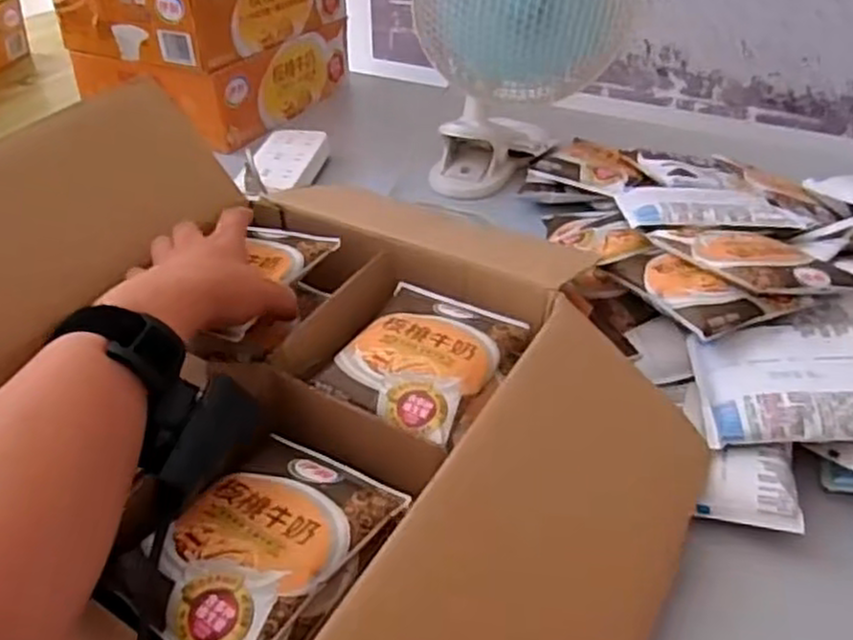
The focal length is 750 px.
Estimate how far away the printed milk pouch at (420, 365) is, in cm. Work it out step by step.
Edge pixels: (310, 382), (531, 331)
True size ≈ 14.6 cm
Size in pixels = √((531 - 310)² + (382 - 331)²) = 227 px
Depth = focal length × true size / size in pixels = 750 × 14.6 / 227 = 48.2 cm
